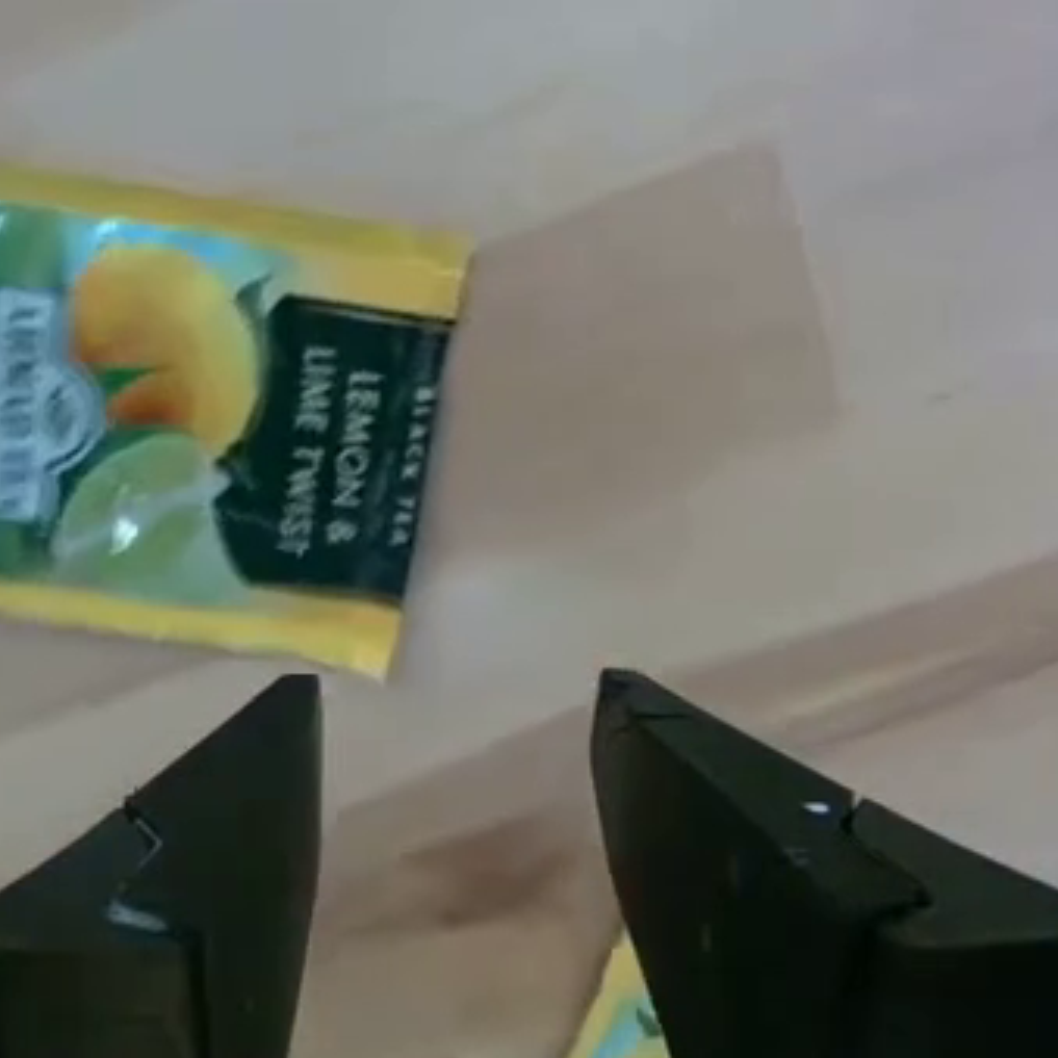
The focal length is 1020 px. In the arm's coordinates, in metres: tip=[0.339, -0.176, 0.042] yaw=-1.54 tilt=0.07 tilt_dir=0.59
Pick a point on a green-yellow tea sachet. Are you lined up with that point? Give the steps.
Green-yellow tea sachet: pixel (173, 422)
Where the gripper would land: (464, 579)
Error right in the picture ≈ -0.042 m
Error up in the picture ≈ 0.025 m
Picture right, in the arm's axes = (cos(yaw), sin(yaw)) = (cos(-1.54), sin(-1.54)) = (0.031, -1.000)
Picture up, in the arm's axes = (-sin(yaw), cos(yaw)) = (1.000, 0.031)
Move = error right * picture right + error up * picture up = -0.042 * (0.031, -1.000) + 0.025 * (1.000, 0.031) = (0.024, 0.043) m
Goal = tip + move = (0.339, -0.176) + (0.024, 0.043) = (0.363, -0.133) m
Length of the move = sqrt(0.024^2 + 0.043^2) = 0.049 m
Lined up (within 0.02 m)? 0.049 >= 0.02, so no
